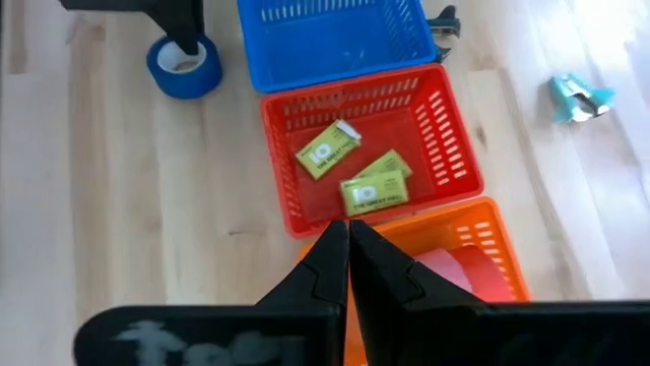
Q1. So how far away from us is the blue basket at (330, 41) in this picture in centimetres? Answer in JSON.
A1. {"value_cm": 33}

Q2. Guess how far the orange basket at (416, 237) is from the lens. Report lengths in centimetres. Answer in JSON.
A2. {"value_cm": 29}

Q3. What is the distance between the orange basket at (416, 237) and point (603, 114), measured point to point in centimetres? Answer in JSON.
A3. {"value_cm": 24}

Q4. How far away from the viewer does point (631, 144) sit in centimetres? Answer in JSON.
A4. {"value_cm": 33}

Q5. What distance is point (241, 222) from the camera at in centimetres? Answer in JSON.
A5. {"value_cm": 29}

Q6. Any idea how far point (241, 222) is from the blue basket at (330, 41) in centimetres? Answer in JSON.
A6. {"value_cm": 20}

